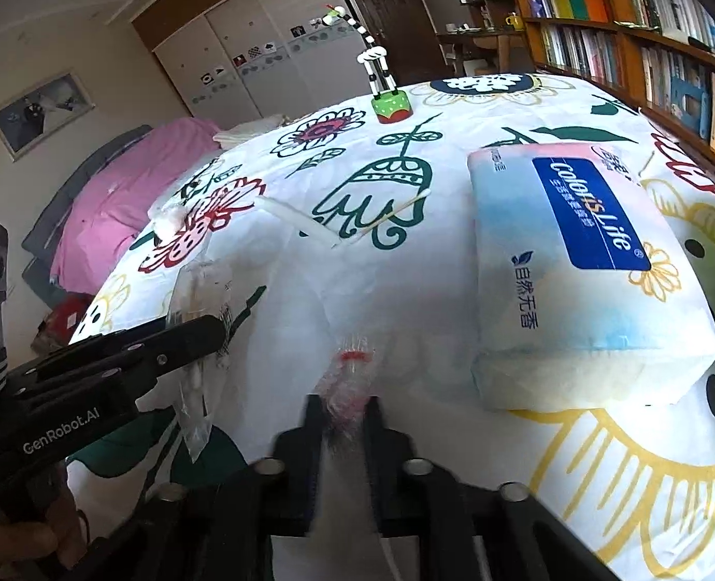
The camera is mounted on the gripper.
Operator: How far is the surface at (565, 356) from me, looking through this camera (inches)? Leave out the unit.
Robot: 2.8
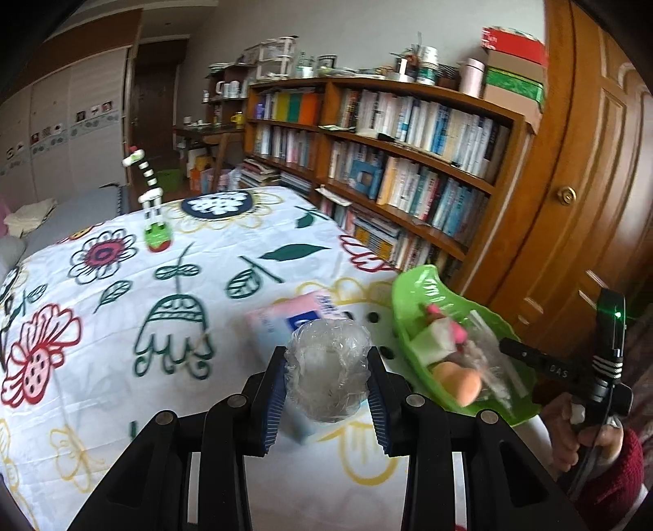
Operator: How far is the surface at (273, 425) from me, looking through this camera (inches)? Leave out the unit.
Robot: 3.0
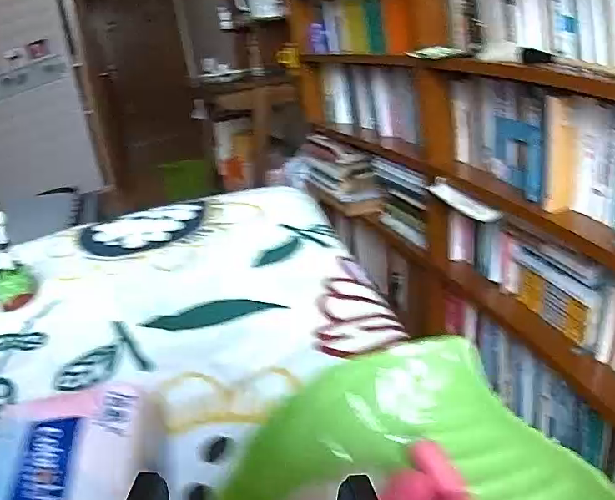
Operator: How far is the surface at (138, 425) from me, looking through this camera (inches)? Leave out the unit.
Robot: 8.9
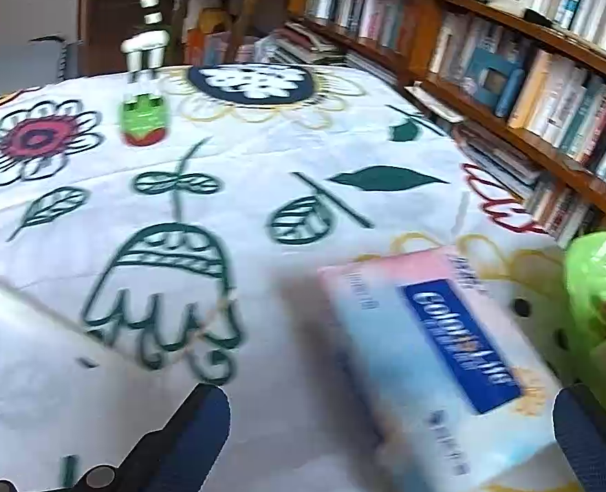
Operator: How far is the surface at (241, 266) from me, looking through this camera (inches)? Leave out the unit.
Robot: 10.4
